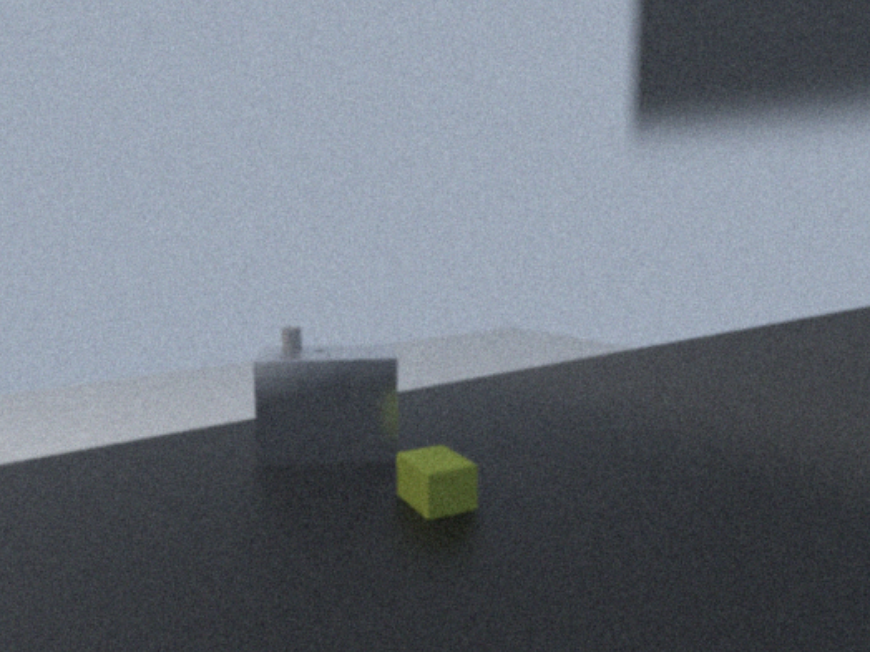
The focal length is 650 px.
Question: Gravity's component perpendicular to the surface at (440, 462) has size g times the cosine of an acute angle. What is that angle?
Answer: 1°

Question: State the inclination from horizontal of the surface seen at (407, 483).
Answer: 90°

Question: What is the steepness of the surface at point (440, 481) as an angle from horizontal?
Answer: 89°

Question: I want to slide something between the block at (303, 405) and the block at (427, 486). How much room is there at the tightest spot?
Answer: 4.7 cm

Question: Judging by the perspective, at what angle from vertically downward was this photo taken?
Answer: 81°

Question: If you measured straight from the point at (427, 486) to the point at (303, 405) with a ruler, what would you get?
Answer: 11.0 cm

